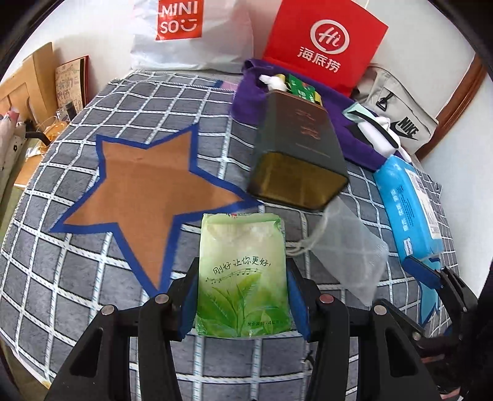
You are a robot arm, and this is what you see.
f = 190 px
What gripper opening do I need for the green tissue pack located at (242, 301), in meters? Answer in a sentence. The real width of the green tissue pack located at (242, 301) is roughly 0.049m.
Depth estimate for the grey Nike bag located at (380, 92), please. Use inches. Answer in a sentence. The camera sees the grey Nike bag located at (380, 92) at a depth of 12.3in.
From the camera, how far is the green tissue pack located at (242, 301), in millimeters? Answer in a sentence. The camera is separated from the green tissue pack located at (242, 301) by 95mm.
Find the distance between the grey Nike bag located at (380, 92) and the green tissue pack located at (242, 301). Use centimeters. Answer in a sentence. Going straight from the grey Nike bag located at (380, 92) to the green tissue pack located at (242, 301) covers 54.7cm.
